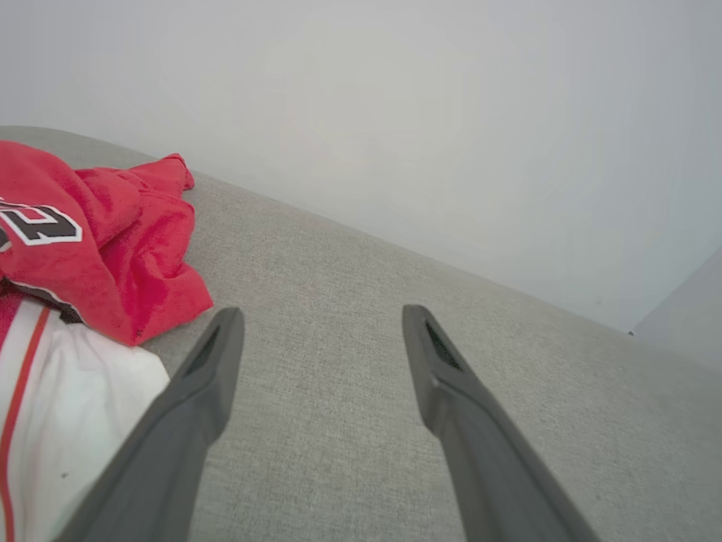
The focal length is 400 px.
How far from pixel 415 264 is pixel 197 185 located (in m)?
0.239

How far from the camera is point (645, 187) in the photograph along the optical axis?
60.6cm

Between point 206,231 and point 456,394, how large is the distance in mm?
298

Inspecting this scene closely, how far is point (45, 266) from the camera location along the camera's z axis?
0.163 meters

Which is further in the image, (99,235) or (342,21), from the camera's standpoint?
(342,21)

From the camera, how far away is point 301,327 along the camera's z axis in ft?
0.910

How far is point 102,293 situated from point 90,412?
54 millimetres

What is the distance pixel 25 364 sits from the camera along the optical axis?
0.162 metres

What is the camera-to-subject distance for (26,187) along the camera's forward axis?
18.2cm

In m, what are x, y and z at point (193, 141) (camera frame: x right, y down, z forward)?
(-0.239, -0.185, 0.544)

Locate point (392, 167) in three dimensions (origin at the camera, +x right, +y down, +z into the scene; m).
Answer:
(0.044, -0.149, 0.575)

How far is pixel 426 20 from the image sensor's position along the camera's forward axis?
0.463 m

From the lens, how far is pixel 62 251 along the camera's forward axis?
166 mm

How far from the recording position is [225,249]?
1.043ft

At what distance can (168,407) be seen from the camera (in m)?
0.069

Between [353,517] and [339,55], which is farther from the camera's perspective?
[339,55]

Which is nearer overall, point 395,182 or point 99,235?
point 99,235

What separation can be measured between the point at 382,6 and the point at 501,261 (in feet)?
1.380

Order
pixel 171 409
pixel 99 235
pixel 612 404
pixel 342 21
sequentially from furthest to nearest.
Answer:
pixel 342 21 > pixel 612 404 > pixel 99 235 > pixel 171 409

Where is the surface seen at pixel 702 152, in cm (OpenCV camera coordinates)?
(48.0, -16.8, 57.5)

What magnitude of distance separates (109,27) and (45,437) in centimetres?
51.9

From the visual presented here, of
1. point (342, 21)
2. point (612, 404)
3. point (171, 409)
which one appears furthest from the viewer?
point (342, 21)

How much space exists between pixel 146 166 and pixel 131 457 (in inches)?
13.13
